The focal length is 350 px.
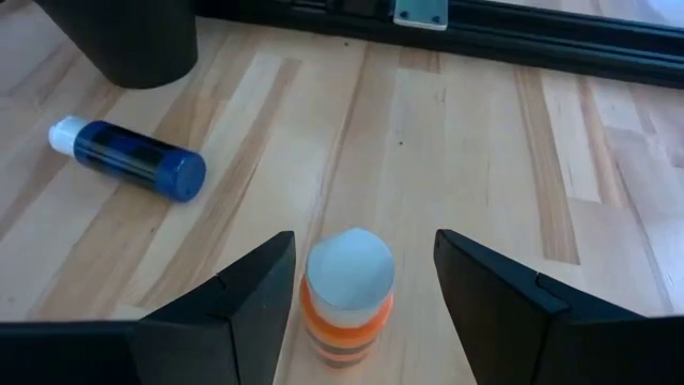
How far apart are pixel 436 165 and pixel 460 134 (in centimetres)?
4.0

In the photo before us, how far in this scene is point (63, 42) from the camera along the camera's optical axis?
32.3 cm

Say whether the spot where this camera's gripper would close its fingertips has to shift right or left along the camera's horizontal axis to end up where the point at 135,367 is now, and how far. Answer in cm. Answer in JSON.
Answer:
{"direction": "left", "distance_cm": 3.2}

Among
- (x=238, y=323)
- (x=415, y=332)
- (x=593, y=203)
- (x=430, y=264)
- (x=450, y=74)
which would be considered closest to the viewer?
(x=238, y=323)

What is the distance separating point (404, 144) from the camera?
0.877 feet

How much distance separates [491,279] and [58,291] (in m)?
0.23

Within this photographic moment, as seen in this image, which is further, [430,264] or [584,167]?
[584,167]

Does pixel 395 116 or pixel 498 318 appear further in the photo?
pixel 395 116

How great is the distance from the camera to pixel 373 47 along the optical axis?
13.40 inches

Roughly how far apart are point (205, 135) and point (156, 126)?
4.0 centimetres

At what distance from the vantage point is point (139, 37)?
0.836 ft

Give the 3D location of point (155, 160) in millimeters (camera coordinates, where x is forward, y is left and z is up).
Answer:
(211, 112, 17)

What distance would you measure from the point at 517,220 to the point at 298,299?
152 mm

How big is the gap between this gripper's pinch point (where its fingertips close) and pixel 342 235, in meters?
0.01

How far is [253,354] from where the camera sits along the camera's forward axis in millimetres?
70

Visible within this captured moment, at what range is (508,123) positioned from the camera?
287 millimetres

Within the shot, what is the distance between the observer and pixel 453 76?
32.0cm

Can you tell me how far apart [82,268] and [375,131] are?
21.2 centimetres

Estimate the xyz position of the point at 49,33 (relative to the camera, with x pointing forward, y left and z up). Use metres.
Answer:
(0.330, 0.278, 0.148)

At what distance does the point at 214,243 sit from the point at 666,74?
16.22 inches

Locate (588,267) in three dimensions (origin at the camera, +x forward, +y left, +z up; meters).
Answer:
(0.215, -0.153, -0.048)

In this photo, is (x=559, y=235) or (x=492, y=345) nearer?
(x=492, y=345)

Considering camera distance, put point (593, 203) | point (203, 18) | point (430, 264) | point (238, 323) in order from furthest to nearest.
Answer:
point (203, 18) → point (593, 203) → point (430, 264) → point (238, 323)

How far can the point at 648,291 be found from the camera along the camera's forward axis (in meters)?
0.21

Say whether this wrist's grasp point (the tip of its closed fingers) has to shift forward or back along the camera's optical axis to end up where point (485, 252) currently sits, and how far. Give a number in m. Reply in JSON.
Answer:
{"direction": "back", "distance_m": 0.017}

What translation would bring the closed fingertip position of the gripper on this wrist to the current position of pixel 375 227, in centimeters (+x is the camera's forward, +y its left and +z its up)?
(11.7, -1.2, -0.6)

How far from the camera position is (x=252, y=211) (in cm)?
22.8
